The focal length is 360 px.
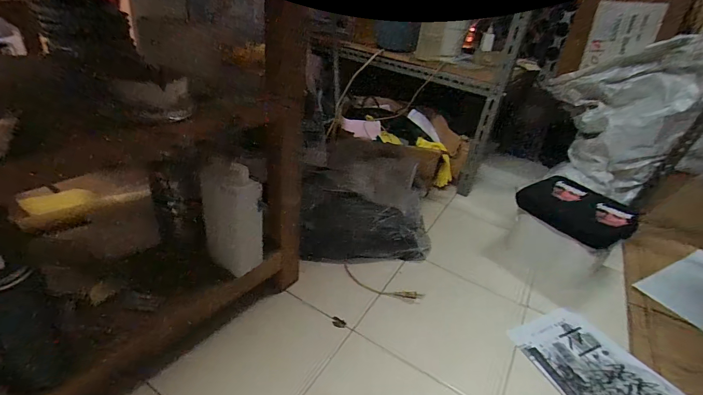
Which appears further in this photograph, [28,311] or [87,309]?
[87,309]

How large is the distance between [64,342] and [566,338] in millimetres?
920

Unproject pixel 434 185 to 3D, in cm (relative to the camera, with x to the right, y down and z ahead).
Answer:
(28.2, -4.1, 123.1)

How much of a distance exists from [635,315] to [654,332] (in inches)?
2.14

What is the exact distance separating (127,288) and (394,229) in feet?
1.941

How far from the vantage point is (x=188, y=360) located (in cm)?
63.3

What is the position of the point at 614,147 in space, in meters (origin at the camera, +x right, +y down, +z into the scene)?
(0.764, -0.144, 1.056)

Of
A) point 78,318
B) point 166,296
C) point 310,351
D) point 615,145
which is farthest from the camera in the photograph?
point 615,145

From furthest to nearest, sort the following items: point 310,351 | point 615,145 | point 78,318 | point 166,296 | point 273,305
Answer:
point 615,145
point 273,305
point 310,351
point 166,296
point 78,318

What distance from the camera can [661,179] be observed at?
104.7 centimetres

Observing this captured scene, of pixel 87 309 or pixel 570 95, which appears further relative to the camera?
pixel 570 95

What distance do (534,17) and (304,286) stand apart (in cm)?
122.7

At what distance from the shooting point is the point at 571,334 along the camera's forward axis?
793 millimetres

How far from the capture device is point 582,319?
0.831 metres

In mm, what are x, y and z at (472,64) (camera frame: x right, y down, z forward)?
(356, -391, 1066)

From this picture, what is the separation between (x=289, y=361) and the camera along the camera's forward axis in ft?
2.186

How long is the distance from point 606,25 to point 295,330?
42.80 inches

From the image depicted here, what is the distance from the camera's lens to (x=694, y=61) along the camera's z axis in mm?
871

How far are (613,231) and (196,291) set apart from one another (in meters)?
0.935

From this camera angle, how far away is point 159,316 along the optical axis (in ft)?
2.019

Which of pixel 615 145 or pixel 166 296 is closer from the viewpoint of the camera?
pixel 166 296

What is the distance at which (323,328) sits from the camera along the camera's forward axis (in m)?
0.738

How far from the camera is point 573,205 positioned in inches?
36.77
